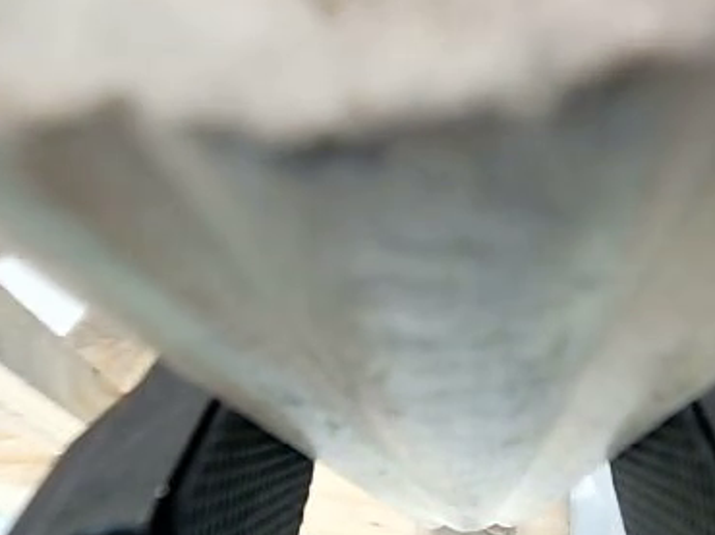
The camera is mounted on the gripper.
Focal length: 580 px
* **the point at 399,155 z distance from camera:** 4 cm
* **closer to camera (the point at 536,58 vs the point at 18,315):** the point at 536,58
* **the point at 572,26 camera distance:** 3 cm
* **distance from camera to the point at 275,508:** 8 cm
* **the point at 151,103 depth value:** 4 cm
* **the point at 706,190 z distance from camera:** 4 cm
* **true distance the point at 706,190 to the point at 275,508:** 6 cm
